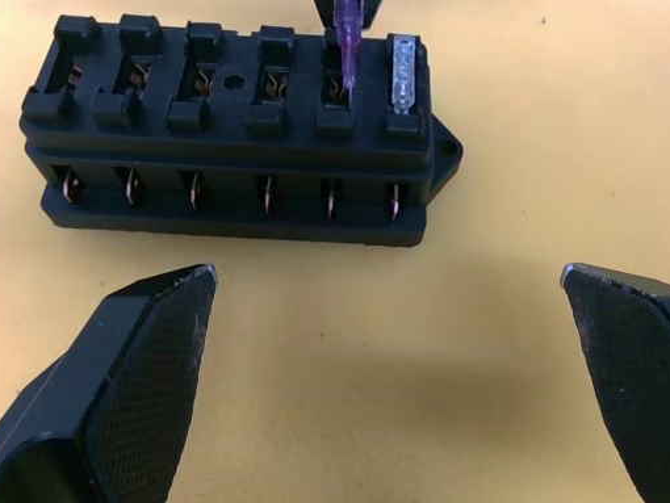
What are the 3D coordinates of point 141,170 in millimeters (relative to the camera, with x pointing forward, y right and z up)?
(114, -43, 18)

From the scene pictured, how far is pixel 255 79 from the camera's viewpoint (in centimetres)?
11.5

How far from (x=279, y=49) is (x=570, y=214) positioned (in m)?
0.083

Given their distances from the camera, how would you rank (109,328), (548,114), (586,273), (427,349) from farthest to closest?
1. (548,114)
2. (427,349)
3. (586,273)
4. (109,328)

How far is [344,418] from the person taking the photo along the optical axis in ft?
0.355

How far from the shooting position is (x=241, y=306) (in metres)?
0.119

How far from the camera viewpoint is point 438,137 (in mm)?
131

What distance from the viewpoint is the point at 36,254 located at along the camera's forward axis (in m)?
0.124

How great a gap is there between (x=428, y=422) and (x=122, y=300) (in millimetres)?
66

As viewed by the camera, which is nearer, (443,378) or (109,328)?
(109,328)

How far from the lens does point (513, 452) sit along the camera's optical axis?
10.2cm

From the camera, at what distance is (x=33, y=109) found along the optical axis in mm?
105

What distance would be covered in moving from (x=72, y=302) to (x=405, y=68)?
0.092m

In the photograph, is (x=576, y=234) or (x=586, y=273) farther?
(x=576, y=234)

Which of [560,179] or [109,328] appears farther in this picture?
[560,179]

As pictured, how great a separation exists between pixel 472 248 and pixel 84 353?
0.090 meters

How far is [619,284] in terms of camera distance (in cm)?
8.4

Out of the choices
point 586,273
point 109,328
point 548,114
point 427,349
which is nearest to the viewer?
point 109,328

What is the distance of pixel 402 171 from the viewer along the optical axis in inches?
4.41

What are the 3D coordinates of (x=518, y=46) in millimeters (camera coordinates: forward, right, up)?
(156, 57, 64)

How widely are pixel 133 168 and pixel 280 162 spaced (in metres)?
0.033

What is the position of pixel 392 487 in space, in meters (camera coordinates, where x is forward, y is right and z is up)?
(0.102, 0.011, -0.047)
